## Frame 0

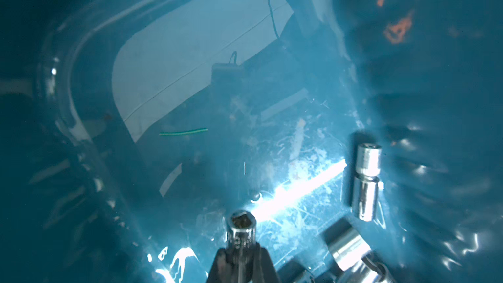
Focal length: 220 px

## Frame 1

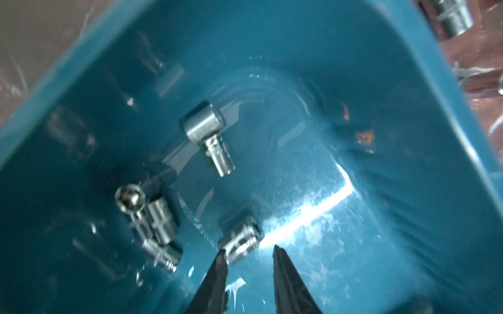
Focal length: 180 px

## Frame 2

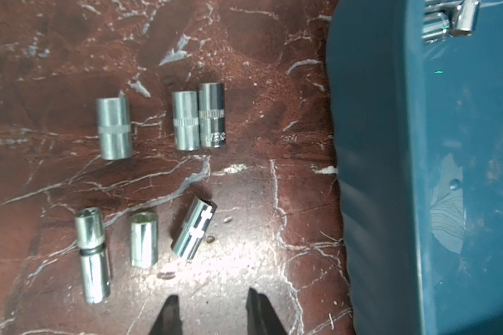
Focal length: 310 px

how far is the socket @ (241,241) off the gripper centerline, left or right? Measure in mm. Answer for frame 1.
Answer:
Left by 6 millimetres.
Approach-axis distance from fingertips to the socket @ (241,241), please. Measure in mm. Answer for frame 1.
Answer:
14 millimetres.
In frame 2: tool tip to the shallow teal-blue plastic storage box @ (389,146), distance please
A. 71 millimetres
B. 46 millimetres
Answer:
A. 71 millimetres
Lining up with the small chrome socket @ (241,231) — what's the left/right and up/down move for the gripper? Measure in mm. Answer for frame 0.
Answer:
Right by 0 millimetres, then up by 18 millimetres.
